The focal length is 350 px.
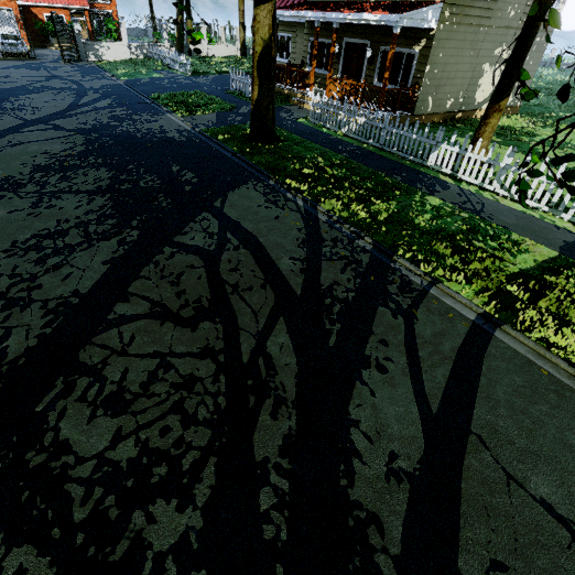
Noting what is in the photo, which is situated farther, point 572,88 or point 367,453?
point 572,88

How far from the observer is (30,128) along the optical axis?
37.7 ft

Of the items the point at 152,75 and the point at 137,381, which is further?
the point at 152,75

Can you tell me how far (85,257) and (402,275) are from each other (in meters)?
5.38

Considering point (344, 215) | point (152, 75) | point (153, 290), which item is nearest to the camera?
point (153, 290)

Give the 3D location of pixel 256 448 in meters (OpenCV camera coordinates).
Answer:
(-0.31, 1.58, 3.42)

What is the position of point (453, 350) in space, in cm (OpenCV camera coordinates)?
(218, 84, 474)

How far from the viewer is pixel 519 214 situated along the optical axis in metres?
8.27

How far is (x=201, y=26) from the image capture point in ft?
98.1

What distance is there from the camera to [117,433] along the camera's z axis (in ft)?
11.2

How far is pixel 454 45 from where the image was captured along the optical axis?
539 inches

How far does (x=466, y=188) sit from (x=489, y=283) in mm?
4353

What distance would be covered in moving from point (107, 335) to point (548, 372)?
5644 millimetres

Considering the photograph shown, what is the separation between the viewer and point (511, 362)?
4667mm

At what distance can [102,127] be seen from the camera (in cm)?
1218

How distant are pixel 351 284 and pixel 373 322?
0.90 m

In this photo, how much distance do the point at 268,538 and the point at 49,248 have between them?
5694 millimetres

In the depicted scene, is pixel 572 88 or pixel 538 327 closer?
pixel 538 327

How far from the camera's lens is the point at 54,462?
10.3ft

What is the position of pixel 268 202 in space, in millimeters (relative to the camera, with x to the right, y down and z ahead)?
(-461, -1958, 8126)

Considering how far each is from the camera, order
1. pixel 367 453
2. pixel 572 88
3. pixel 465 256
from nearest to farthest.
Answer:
pixel 367 453
pixel 465 256
pixel 572 88

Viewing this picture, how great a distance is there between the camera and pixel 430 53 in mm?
13260

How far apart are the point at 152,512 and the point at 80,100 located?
17.9 meters
